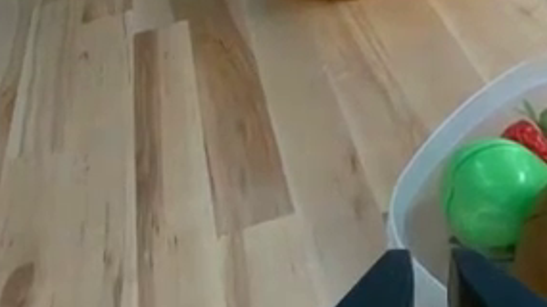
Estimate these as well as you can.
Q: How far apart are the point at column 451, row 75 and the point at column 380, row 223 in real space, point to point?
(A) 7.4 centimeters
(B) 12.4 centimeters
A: B
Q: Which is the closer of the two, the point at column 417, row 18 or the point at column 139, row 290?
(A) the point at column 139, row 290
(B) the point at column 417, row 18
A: A
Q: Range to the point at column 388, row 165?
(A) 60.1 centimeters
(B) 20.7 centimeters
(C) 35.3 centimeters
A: C
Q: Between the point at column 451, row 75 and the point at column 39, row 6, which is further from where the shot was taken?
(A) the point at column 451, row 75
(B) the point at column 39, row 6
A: B
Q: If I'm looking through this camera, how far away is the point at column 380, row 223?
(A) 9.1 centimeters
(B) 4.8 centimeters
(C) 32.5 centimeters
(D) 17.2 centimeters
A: C
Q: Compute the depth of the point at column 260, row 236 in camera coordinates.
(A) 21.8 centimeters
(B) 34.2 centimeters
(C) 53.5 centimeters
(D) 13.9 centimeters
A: B
